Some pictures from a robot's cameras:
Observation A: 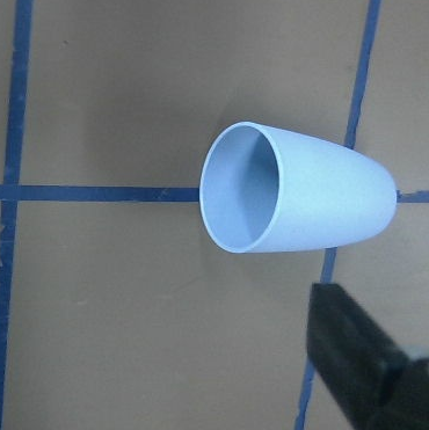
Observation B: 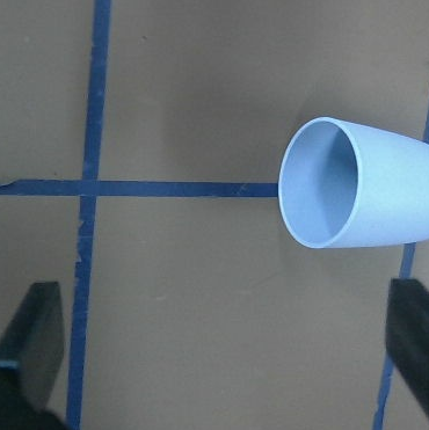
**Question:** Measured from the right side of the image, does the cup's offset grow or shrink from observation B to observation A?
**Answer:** grow

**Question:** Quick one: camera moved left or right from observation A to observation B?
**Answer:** left

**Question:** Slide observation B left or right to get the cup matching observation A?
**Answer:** left

